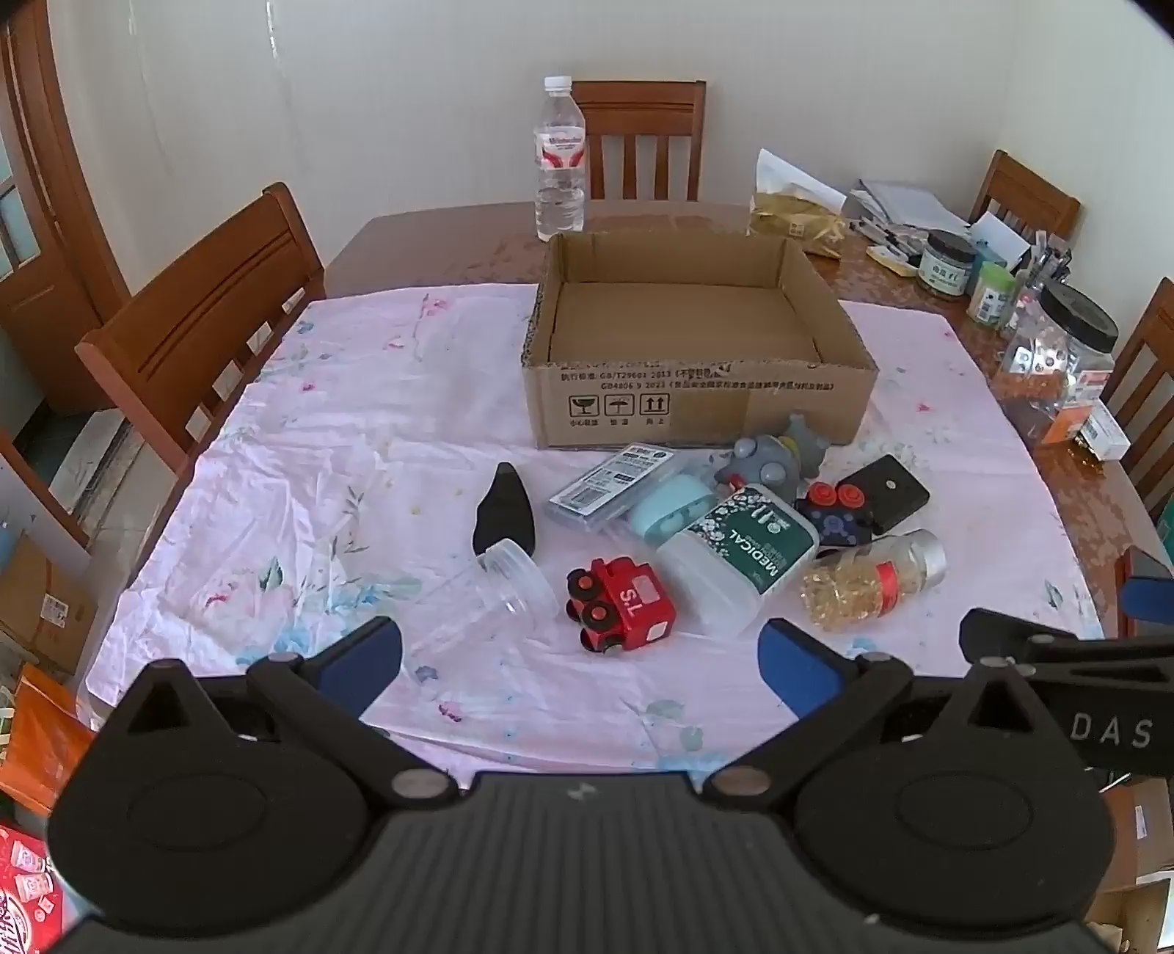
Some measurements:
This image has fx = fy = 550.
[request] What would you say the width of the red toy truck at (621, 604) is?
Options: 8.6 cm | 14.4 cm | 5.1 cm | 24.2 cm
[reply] 5.1 cm
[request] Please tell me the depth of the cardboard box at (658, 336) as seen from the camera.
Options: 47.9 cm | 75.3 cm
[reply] 47.9 cm
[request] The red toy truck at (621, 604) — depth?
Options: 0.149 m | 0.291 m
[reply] 0.291 m
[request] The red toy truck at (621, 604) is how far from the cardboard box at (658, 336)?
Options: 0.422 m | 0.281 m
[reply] 0.281 m
